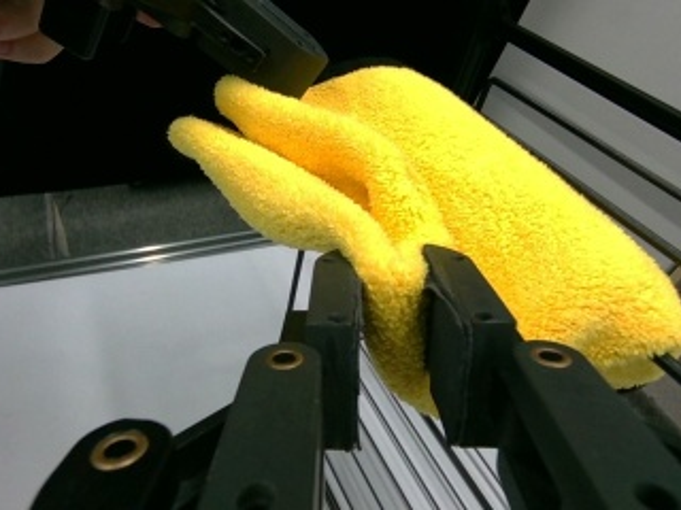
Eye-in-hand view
In this image, the depth of the yellow towel at pixel [492, 200] is roughly 124mm.
The distance of the yellow towel at pixel [492, 200] from point [543, 353] is about 64mm.
The estimated distance from point [482, 470] to point [273, 181] is 337mm.
